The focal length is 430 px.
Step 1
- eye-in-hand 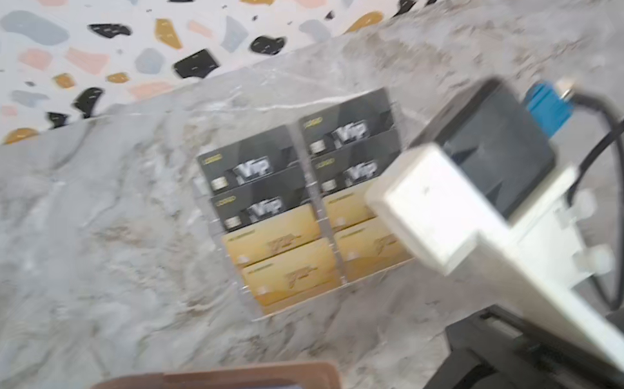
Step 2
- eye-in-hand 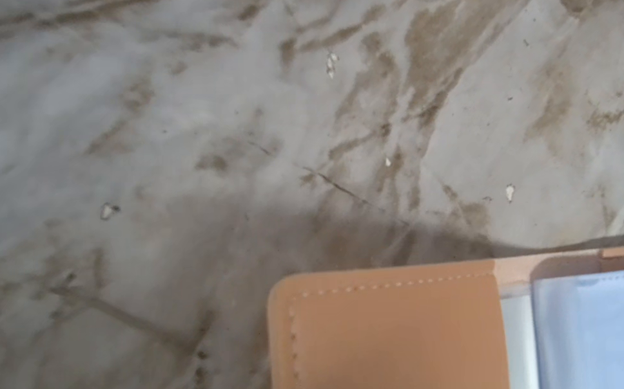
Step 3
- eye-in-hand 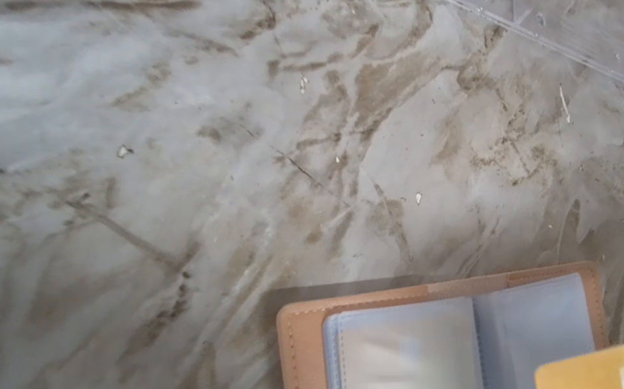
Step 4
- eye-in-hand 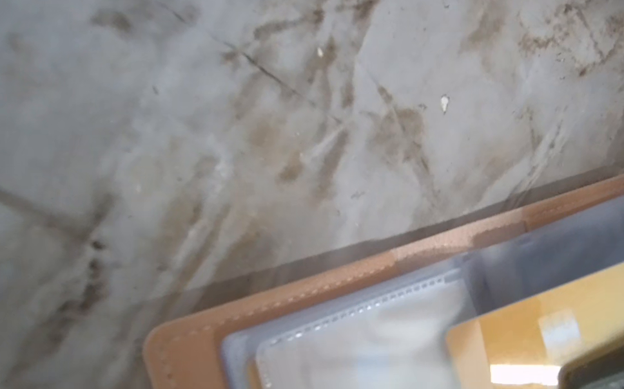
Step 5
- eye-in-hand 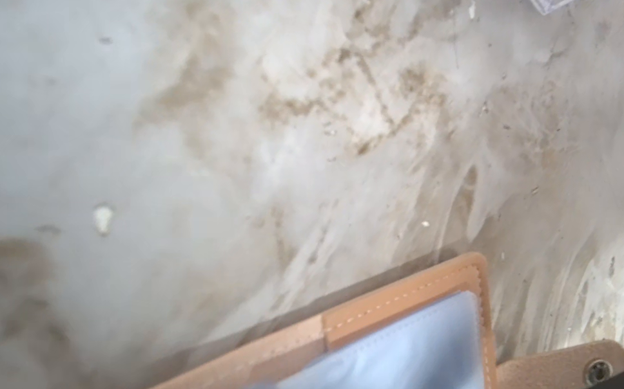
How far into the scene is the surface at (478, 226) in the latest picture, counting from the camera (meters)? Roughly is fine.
0.13 m
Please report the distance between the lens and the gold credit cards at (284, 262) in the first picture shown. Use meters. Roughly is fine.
0.41 m
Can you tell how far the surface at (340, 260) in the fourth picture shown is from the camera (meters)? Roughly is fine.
0.11 m
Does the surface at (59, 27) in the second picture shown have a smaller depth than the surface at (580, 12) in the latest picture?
yes
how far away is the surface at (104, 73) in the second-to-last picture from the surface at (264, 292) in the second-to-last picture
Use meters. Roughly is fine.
0.05 m
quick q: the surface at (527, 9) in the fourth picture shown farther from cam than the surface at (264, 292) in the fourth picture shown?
yes
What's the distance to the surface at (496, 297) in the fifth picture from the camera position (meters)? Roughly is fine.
0.13 m
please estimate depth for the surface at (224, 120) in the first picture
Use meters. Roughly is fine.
0.59 m
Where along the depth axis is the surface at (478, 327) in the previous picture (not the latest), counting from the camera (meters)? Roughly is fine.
0.10 m
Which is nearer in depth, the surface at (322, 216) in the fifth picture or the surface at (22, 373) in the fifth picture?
the surface at (22, 373) in the fifth picture
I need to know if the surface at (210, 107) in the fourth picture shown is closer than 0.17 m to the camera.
yes
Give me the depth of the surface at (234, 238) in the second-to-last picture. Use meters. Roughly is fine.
0.10 m
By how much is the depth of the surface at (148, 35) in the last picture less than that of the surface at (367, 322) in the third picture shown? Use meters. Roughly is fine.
0.06 m
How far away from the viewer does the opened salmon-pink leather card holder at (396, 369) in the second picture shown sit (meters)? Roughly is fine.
0.09 m
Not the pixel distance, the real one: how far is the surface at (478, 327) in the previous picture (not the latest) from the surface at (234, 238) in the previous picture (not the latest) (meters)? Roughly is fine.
0.06 m
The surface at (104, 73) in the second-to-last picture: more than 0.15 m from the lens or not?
no
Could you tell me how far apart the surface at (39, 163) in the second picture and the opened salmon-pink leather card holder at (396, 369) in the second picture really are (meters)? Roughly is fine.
0.09 m
